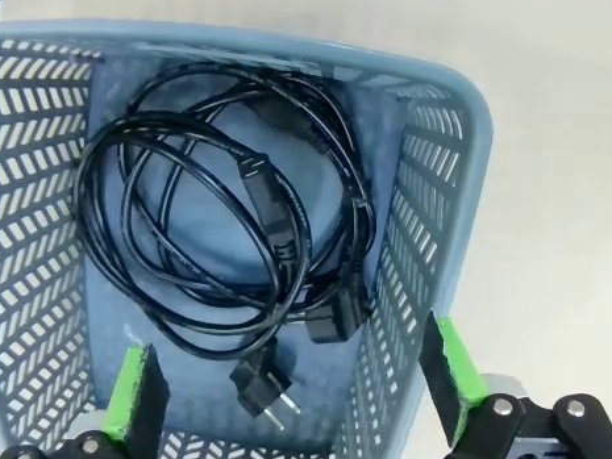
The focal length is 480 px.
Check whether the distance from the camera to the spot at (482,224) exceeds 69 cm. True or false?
false
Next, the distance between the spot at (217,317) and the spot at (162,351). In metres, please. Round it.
0.06 m
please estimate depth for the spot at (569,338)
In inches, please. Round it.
13 in
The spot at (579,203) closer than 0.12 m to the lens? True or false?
false
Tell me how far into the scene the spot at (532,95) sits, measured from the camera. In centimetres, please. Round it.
27 cm
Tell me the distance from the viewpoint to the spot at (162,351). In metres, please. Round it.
0.34 m
